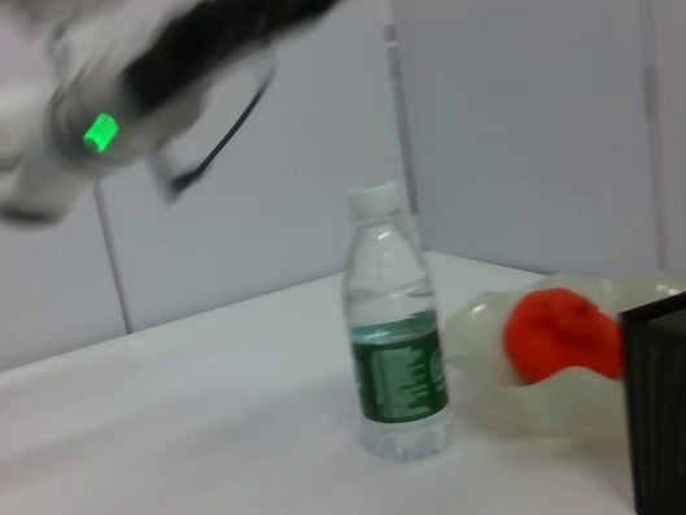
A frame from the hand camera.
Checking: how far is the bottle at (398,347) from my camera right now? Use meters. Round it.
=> It's 0.49 m away.
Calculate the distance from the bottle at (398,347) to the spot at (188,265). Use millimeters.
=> My estimate is 518 mm.
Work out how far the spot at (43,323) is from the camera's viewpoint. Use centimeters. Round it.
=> 89 cm or so.
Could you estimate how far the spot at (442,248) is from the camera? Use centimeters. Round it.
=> Approximately 104 cm.
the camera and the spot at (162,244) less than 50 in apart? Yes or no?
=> yes
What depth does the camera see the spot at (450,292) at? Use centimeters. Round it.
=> Approximately 87 cm.
